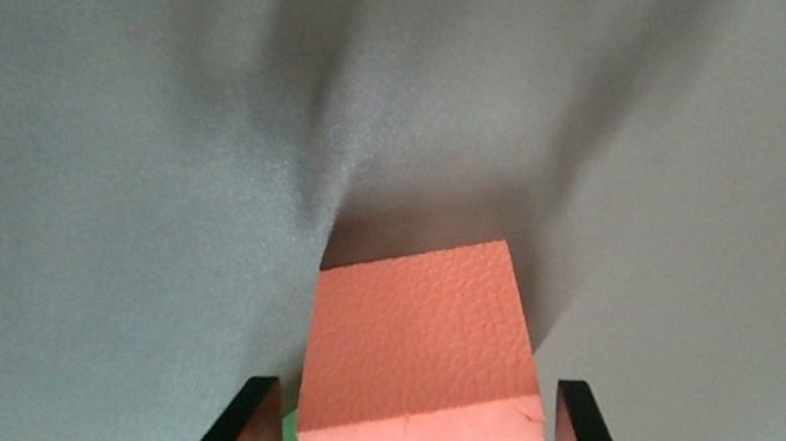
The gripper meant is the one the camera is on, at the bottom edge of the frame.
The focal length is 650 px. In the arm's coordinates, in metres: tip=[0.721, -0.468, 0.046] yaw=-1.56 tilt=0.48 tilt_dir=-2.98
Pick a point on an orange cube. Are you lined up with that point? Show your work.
Orange cube: pixel (427, 418)
Spot straight below the gripper: (419, 425)
Gap right in the picture ≈ 0.002 m
Gap up in the picture ≈ 0.019 m
Picture right, in the arm's axes = (cos(yaw), sin(yaw)) = (cos(-1.56), sin(-1.56)) = (0.011, -1.000)
Picture up, in the arm's axes = (-sin(yaw), cos(yaw)) = (1.000, 0.011)
Move = gap right × picture right + gap up × picture up = 0.002 × (0.011, -1.000) + 0.019 × (1.000, 0.011) = (0.019, -0.002) m
Target = tip + move = (0.721, -0.468) + (0.019, -0.002) = (0.740, -0.470) m
Distance to move = √(0.019² + (-0.002)²) = 0.019 m
Lined up (within 0.02 m)? 0.019 < 0.02, so yes
